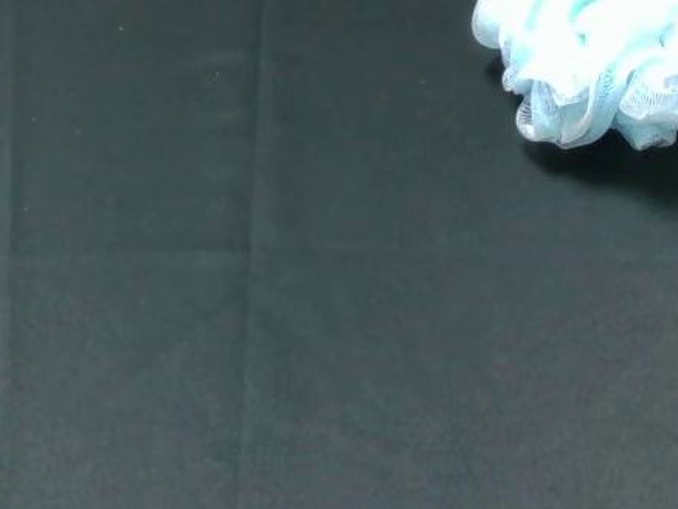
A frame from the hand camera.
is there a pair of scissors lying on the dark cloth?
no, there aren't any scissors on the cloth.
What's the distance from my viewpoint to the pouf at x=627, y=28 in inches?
14.5in
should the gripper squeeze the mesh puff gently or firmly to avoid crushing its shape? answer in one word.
gently
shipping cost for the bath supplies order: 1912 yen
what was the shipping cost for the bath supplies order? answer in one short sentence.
the shipping cost was 1912 yen.
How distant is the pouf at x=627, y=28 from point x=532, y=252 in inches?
3.8in
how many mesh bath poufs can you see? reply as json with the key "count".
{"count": 1}
